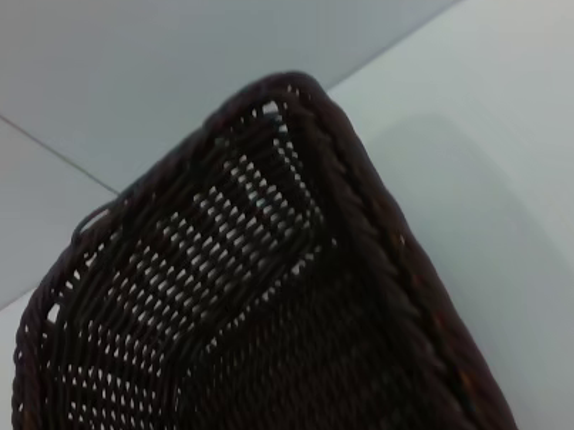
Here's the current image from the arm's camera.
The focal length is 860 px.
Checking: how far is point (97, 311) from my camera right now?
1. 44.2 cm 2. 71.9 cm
1
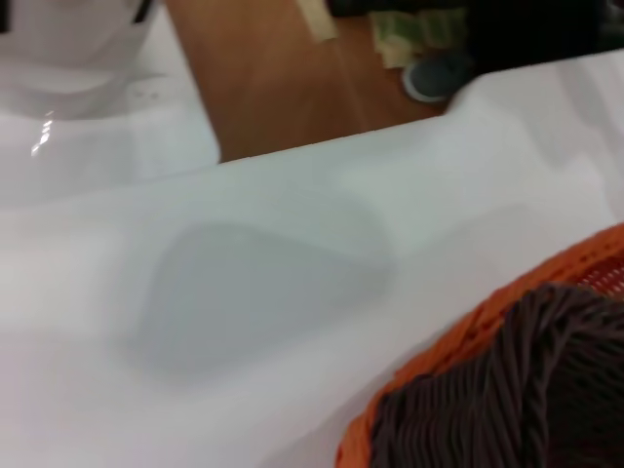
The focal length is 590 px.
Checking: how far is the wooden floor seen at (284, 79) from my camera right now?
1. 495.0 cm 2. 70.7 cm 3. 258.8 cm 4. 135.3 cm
4
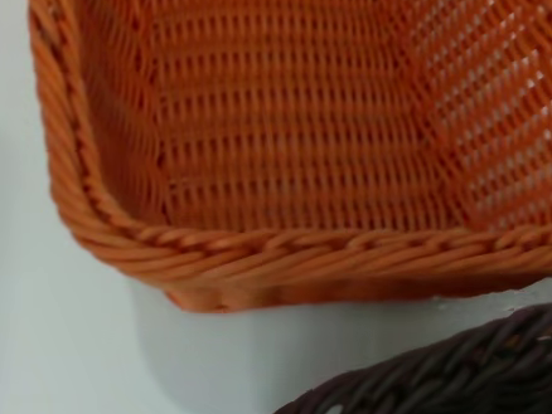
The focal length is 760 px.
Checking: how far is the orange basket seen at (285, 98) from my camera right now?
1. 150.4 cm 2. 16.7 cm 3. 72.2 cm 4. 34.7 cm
4
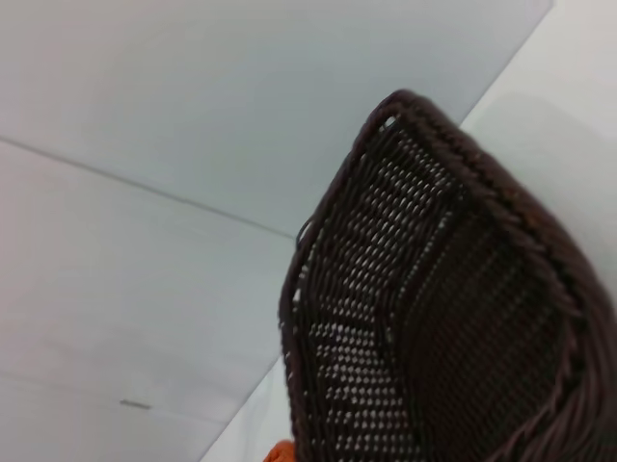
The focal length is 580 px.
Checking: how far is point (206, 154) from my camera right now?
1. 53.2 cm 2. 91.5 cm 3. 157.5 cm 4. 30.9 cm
1
